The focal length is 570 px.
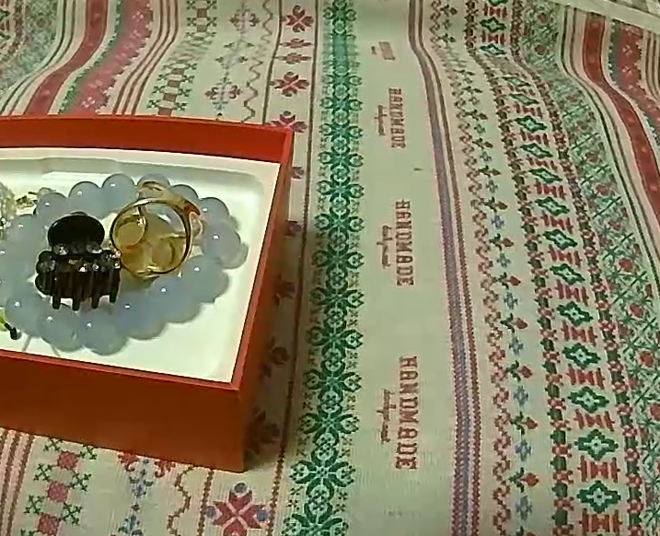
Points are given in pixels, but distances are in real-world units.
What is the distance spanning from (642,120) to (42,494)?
0.341 m

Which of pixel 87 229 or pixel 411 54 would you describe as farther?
pixel 411 54

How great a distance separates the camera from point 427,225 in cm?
22.4

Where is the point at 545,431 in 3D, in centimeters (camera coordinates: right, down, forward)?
(7.3, 5.0, 17.3)

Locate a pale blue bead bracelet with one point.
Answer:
[93, 334]

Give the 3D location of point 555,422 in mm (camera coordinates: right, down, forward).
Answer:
(77, 47, 175)

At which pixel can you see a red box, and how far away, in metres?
[55, 397], 0.132 metres

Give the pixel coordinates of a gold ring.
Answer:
(153, 237)

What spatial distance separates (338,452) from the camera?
16.6cm

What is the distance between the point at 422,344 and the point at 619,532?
93 millimetres

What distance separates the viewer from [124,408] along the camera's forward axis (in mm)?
132

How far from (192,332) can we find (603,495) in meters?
0.140

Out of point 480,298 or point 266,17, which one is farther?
point 266,17

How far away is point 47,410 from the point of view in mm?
139

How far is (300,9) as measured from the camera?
0.320 metres

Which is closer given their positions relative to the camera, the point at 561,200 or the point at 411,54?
the point at 561,200

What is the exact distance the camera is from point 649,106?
302 mm

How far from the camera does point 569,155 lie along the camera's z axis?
0.259 m

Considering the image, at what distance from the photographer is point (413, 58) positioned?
0.296 meters

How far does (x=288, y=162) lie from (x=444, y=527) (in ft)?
0.382
